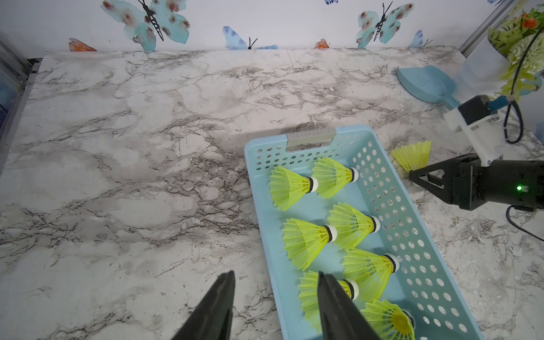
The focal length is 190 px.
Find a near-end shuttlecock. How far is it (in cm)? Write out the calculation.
Pixel: (289, 186)
Opposite edges: (283, 210), (296, 173)
Apparent size = sqrt((296 - 283)^2 + (210 - 173)^2) = 39 px
Real size ≈ 5.7 cm
Depth = focal length * real size / apparent size = 190 * 5.7 / 39 = 27.8 cm
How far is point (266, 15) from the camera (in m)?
0.428
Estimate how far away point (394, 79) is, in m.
0.504
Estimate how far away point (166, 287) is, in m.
0.252
